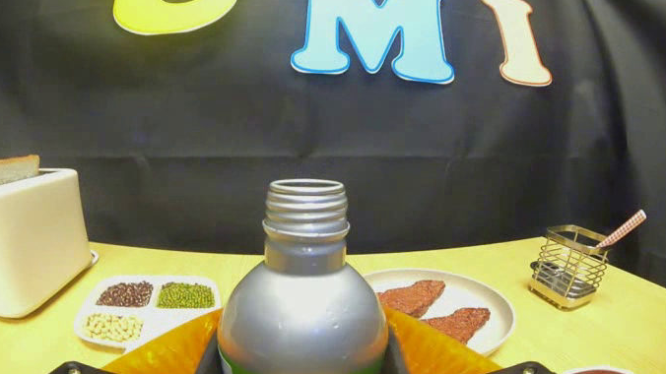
1. Which is closer to the camera if you compare the spot at pixel [94, 194] and the bottle @ [301, 348]?
the bottle @ [301, 348]
2. depth check: the white plate @ [497, 314] vs the spot at pixel [348, 286], which is farther
the white plate @ [497, 314]
3. I want to know how far the spot at pixel [435, 203] is from the camera.
58.4 centimeters
4. Estimate the depth separation of the spot at pixel [529, 171] relative to the spot at pixel [181, 72].
16.8 centimeters
